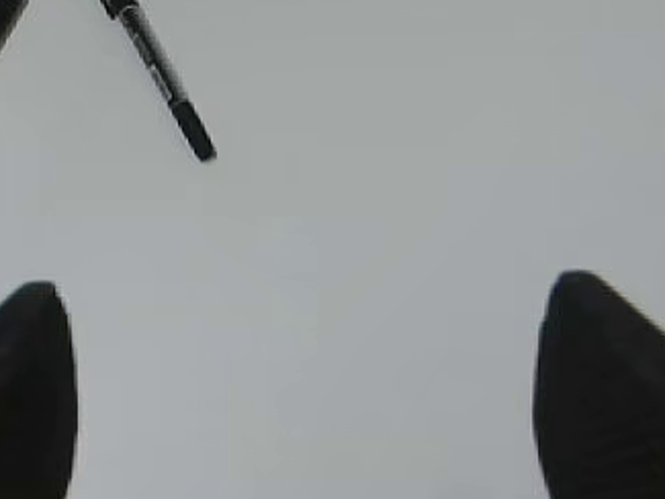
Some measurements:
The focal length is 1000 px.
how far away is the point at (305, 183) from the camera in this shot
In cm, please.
40.4
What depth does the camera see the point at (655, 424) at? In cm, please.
9.0
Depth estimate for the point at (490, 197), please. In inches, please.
15.7
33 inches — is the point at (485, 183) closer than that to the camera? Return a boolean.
True
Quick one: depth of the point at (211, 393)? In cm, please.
35.7
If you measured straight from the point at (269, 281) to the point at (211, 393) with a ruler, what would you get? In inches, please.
1.9
